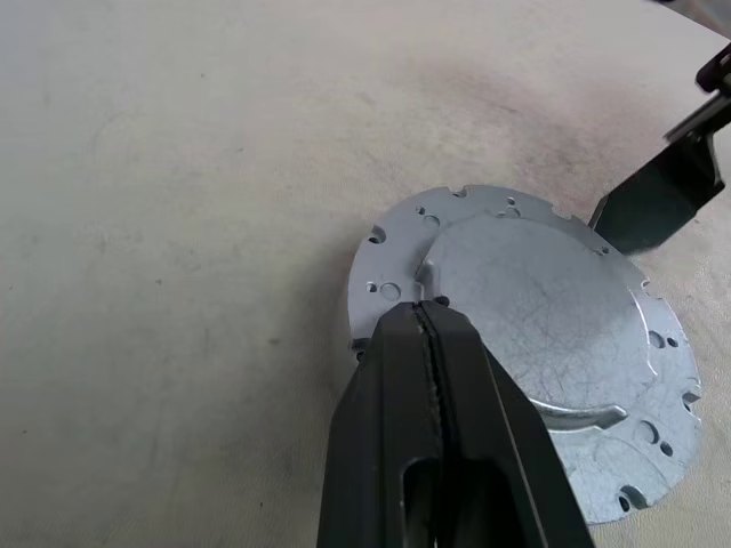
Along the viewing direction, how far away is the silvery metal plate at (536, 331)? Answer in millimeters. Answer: Around 112 millimeters
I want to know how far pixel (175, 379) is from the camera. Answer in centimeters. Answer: Around 12.4 centimeters
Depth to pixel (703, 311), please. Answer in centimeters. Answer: Around 20.0 centimeters
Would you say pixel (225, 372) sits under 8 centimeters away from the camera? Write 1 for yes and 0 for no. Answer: 0
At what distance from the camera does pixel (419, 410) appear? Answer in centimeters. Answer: Around 6.1 centimeters
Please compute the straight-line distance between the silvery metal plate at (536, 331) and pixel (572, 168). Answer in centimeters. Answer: Around 15.9 centimeters
